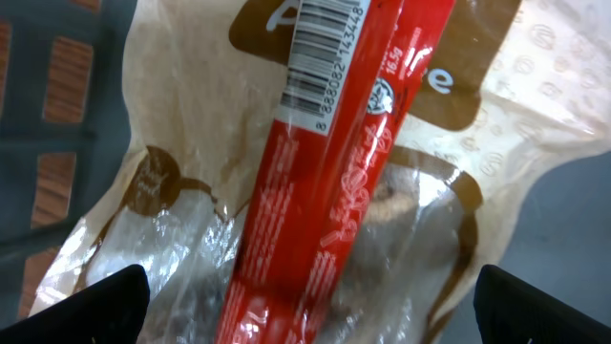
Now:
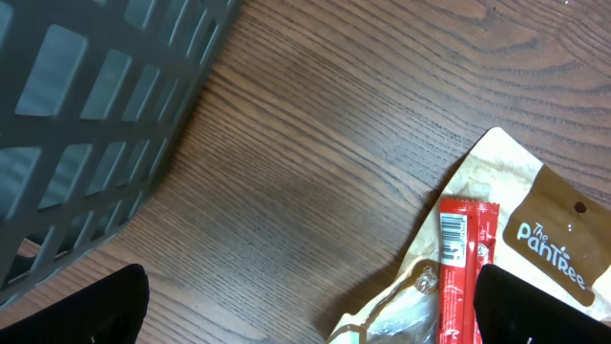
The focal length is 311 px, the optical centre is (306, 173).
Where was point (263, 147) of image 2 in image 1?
out of view
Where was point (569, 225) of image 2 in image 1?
out of view
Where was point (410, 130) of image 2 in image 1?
out of view
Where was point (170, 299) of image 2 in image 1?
out of view
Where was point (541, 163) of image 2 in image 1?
out of view
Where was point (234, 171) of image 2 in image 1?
out of view
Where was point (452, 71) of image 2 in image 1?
out of view
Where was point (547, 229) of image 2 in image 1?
out of view
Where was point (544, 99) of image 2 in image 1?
out of view
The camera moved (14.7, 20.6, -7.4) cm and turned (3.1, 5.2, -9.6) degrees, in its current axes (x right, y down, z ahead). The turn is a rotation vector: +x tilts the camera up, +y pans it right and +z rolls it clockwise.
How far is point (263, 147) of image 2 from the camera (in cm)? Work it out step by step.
Match in image 1: out of view, so can't triangulate
Estimated depth ≈ 22.8 cm
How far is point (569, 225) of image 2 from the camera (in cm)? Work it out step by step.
Match in image 1: out of view, so can't triangulate
Estimated depth ≈ 20.1 cm
